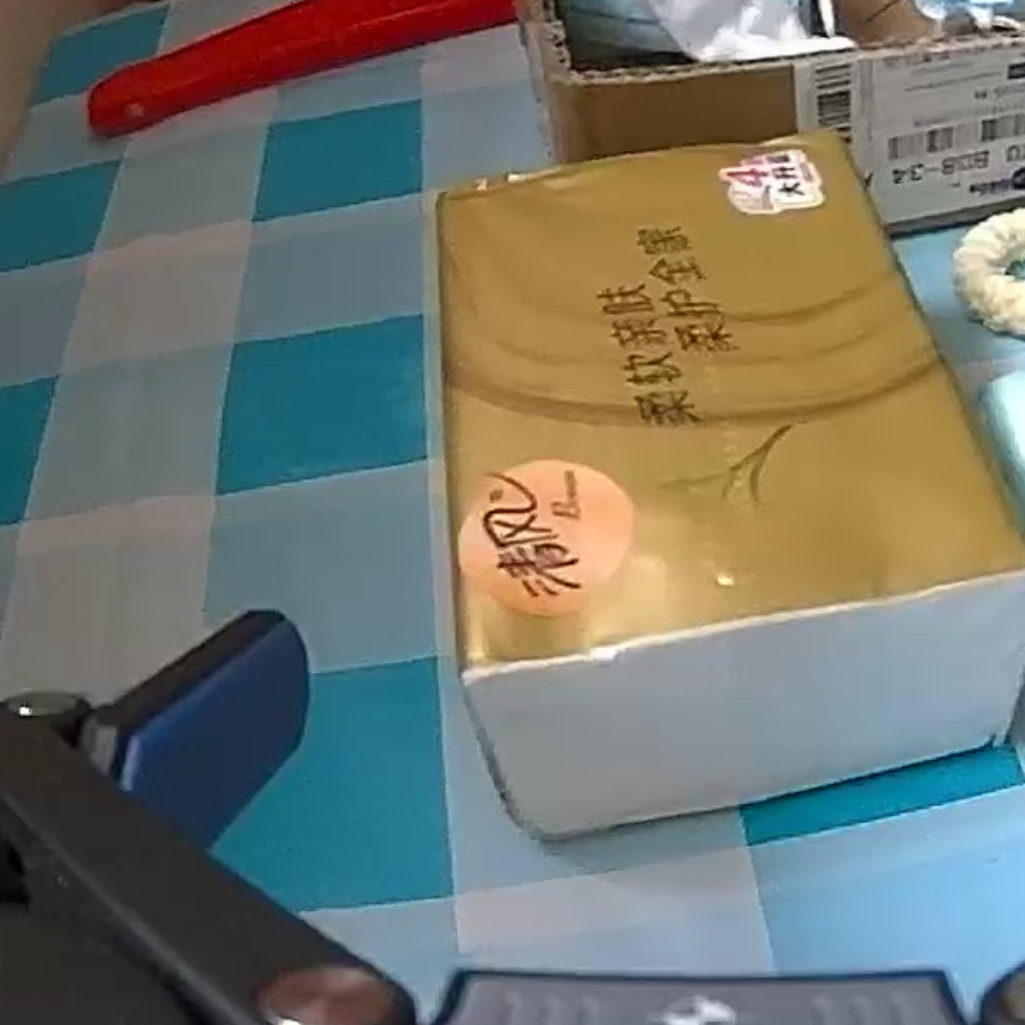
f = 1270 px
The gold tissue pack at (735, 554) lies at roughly 201 millimeters from the camera.
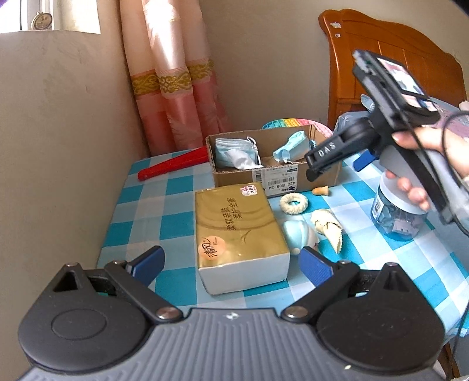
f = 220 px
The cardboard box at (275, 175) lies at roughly 337 millimeters from the camera.
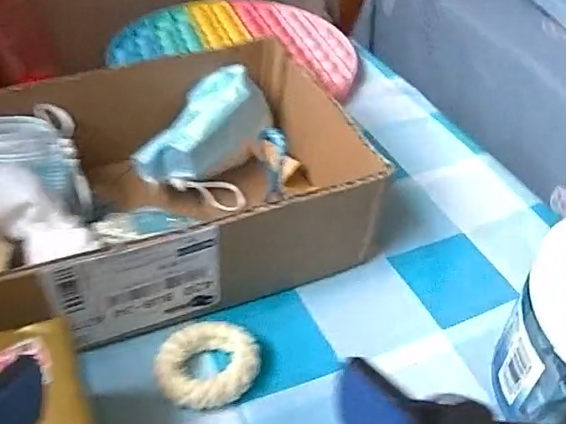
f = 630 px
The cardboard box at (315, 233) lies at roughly 288 millimeters from the camera.
